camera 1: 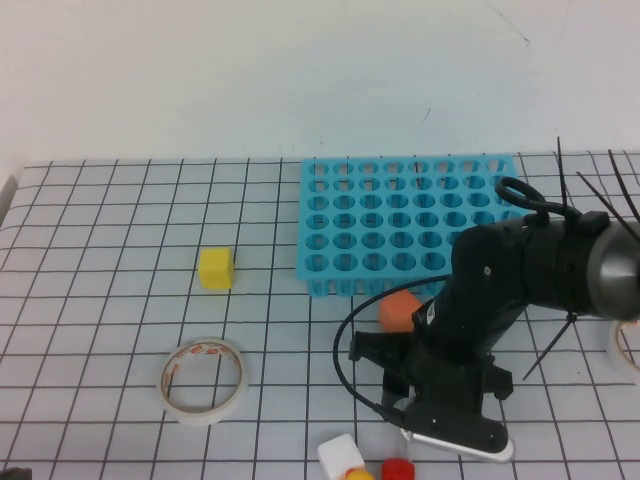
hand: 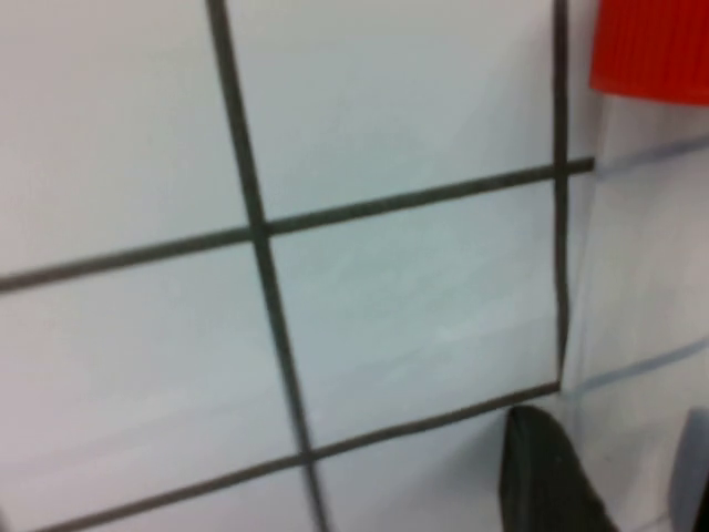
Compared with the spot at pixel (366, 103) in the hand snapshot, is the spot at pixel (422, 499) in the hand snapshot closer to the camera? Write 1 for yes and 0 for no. 0
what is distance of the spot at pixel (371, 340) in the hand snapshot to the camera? Maybe 10.5cm.
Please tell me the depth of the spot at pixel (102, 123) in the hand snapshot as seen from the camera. Its depth is about 8.2cm.
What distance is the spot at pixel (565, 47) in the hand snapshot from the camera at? It's about 9.5cm away.
